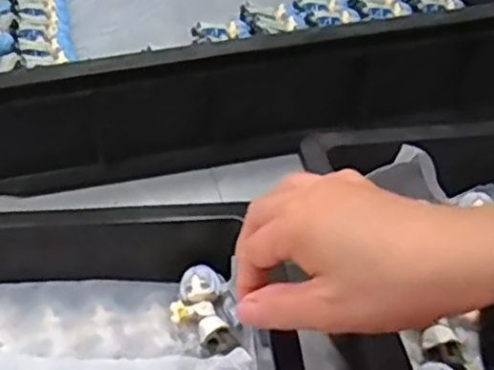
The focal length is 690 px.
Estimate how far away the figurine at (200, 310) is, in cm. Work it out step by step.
Opposite edges: (190, 267), (211, 356)
Real size ~ 5.9 cm
Size in pixels = sqrt((211 - 190)**2 + (356 - 267)**2) = 91 px
Distance from the camera = focal length * real size / size in pixels = 690 * 5.9 / 91 = 44.7 cm
